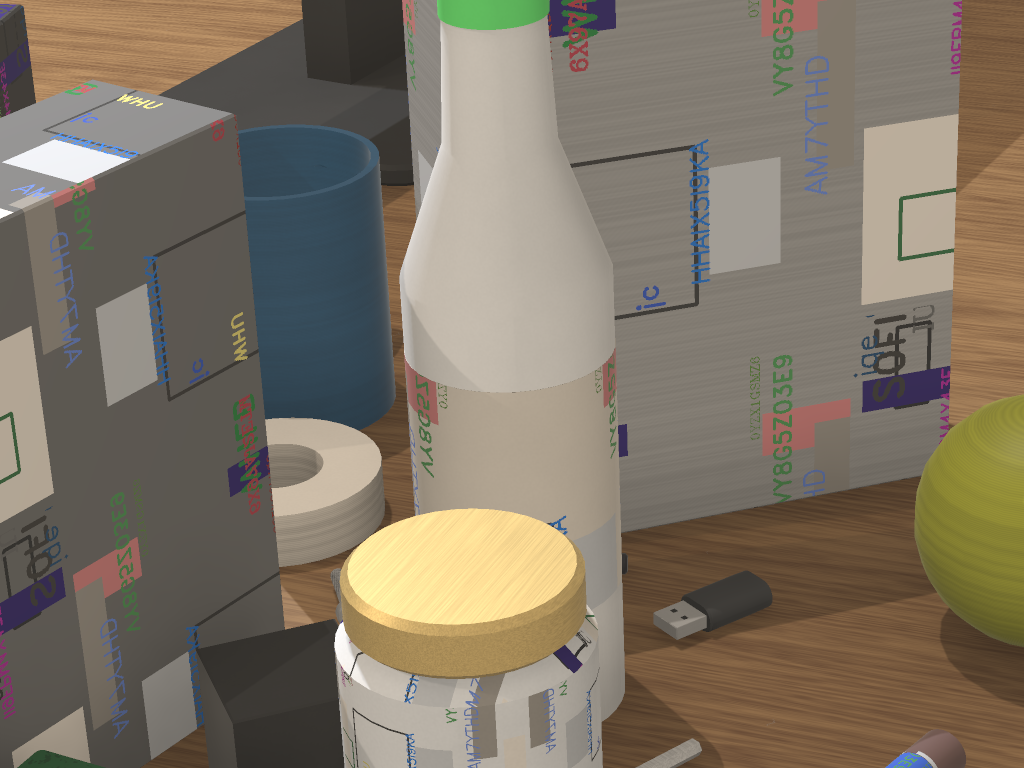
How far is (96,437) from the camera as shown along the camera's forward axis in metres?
0.734

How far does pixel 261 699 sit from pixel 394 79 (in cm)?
58.6

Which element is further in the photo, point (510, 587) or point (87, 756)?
point (87, 756)

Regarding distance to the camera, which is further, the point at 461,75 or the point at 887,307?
the point at 887,307

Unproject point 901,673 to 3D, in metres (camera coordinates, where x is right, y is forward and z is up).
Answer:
(0.118, 0.811, -0.087)

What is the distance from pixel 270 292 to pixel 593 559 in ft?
0.708

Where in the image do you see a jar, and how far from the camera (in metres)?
(468, 646), 0.626 metres

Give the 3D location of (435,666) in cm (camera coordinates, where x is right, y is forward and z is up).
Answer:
(-1.8, 62.9, -6.6)

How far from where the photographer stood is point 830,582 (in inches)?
33.91

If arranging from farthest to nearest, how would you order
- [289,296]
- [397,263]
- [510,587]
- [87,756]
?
[397,263]
[289,296]
[87,756]
[510,587]

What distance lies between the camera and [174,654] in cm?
78.3

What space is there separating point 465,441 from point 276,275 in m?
0.208

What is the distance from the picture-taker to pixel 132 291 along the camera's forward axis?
0.732m

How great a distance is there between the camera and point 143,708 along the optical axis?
0.777m

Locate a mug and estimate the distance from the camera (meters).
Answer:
[318,273], 0.937 meters

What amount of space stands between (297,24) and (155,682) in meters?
0.637

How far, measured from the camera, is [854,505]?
906mm

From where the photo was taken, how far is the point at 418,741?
0.637 m

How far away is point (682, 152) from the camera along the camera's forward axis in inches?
33.15
